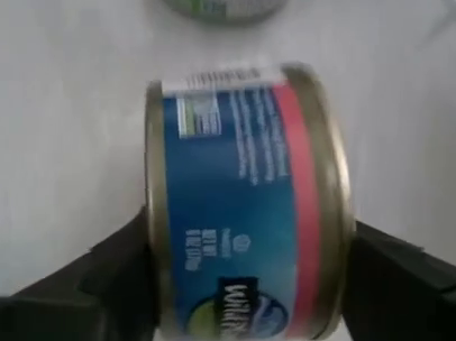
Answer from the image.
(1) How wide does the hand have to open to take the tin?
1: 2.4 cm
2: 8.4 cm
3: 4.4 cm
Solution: 3
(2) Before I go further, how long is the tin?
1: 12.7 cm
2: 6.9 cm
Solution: 2
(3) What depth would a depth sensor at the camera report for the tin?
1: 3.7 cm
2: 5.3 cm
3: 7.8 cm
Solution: 3
